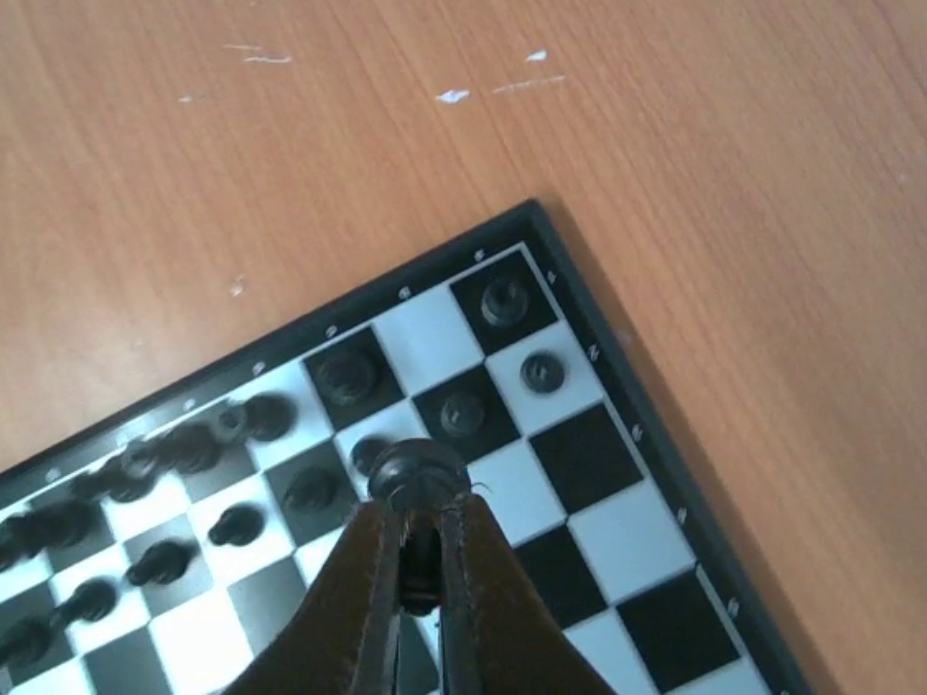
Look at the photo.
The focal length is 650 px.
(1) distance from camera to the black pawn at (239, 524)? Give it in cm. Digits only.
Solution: 24
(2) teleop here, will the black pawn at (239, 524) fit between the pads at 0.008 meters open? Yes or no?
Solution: No
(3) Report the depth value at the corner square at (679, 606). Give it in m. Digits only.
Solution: 0.22
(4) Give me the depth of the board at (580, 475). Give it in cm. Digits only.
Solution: 23
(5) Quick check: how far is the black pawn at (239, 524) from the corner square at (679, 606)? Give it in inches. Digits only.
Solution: 6
